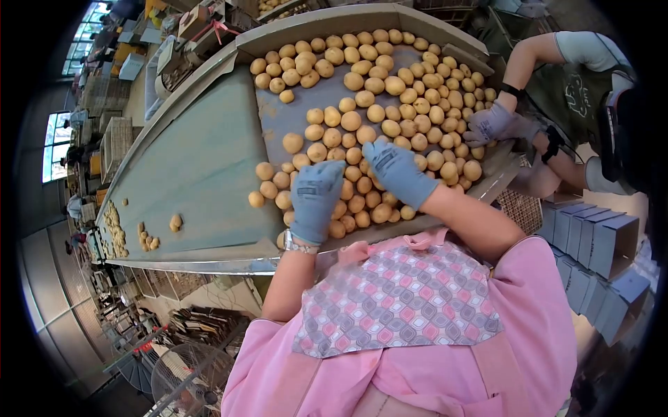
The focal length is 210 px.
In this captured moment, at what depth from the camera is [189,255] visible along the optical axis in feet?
2.012

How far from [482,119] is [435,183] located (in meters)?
0.254

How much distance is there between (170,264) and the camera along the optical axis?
24.17 inches

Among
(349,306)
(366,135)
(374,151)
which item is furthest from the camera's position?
(366,135)

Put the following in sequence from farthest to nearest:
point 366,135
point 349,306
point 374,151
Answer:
point 366,135, point 374,151, point 349,306

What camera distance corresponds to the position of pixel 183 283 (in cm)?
109.5

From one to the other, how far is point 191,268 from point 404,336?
68.8 cm

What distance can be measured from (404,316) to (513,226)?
0.845ft

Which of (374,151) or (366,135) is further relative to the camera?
(366,135)

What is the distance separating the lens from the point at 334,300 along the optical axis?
0.261 m

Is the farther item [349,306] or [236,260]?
[236,260]

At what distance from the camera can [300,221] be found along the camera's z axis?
0.379 metres

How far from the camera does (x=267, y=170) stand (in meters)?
0.464

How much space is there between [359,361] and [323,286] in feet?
0.437

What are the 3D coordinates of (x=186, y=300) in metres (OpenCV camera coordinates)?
(-2.237, 1.275, 2.314)

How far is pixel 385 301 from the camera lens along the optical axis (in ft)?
0.763

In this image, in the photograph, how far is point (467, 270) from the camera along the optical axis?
0.756 ft

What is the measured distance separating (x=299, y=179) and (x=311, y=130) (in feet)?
0.456

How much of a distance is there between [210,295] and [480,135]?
283.0 centimetres

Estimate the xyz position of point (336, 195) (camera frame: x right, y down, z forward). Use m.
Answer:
(-0.009, -0.032, 0.413)

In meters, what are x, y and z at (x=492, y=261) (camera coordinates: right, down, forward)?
(0.284, 0.091, 0.319)

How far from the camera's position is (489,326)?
0.503 feet

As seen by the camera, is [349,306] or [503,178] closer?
[349,306]
